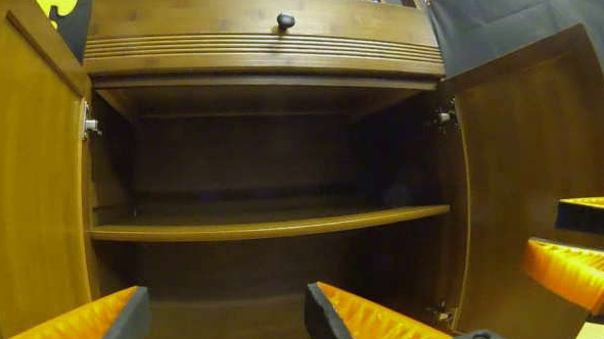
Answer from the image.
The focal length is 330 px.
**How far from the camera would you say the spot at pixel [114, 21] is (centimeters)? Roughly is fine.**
36 cm.

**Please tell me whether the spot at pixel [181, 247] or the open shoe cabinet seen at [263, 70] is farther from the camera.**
The spot at pixel [181, 247].

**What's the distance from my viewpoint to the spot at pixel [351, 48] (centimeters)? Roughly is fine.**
45 cm.

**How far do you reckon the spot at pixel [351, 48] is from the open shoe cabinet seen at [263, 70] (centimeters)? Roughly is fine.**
14 cm.

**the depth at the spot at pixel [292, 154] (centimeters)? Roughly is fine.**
79 cm.

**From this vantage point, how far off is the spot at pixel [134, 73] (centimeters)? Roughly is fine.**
36 cm.

